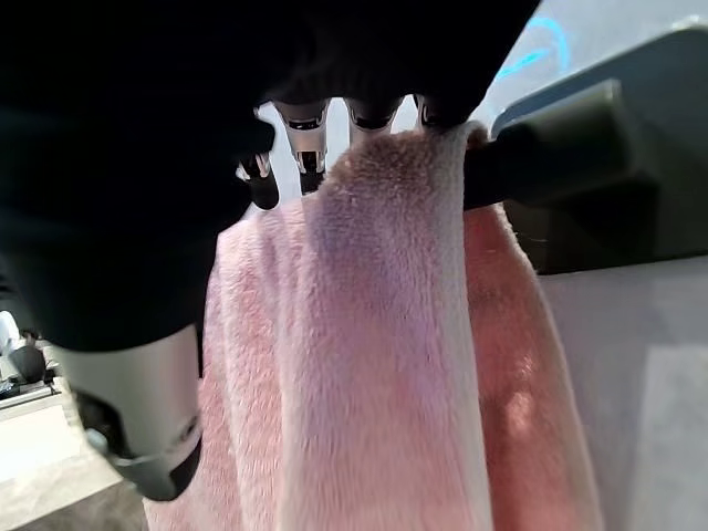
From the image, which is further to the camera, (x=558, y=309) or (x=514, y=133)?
(x=558, y=309)

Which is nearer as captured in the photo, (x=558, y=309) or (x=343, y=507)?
(x=343, y=507)

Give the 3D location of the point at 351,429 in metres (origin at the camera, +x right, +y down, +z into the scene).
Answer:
(0.004, 0.047, 0.111)

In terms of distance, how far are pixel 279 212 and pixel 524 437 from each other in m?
0.128

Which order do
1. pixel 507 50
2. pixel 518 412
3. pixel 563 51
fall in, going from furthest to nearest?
1. pixel 563 51
2. pixel 518 412
3. pixel 507 50

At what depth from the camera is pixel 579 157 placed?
0.348ft

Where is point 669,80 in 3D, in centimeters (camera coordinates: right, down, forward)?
(11.3, -6.9, 11.7)

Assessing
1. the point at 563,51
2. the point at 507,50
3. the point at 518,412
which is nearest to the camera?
the point at 507,50

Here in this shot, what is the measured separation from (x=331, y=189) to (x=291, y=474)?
3.79 inches

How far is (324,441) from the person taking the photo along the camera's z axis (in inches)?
4.38

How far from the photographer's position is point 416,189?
0.109 meters

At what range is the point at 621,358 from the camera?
0.122 meters

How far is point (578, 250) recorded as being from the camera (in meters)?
0.132

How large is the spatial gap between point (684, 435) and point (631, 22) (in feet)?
0.590

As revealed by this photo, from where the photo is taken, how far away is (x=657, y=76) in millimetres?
120

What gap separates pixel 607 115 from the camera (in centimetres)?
10.1

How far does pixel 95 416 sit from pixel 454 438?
0.092m

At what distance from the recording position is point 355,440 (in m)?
0.110

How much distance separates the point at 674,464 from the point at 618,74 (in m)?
0.138

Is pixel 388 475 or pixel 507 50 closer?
pixel 507 50

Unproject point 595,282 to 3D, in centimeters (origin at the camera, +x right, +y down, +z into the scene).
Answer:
(9.4, 0.0, 12.8)

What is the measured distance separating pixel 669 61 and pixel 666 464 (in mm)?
137

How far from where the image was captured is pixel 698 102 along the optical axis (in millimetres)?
111
